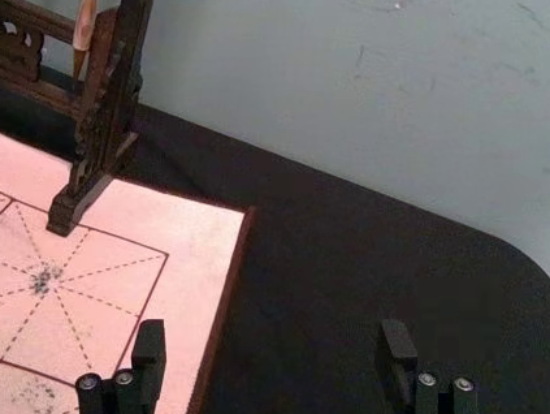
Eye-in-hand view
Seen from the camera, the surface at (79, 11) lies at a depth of 258 mm.
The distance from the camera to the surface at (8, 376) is 228 mm.
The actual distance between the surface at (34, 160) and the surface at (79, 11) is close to 120 mm.
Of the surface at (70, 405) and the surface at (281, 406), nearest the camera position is the surface at (70, 405).
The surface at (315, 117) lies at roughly 424 mm from the camera.
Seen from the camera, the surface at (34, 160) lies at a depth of 334 mm.
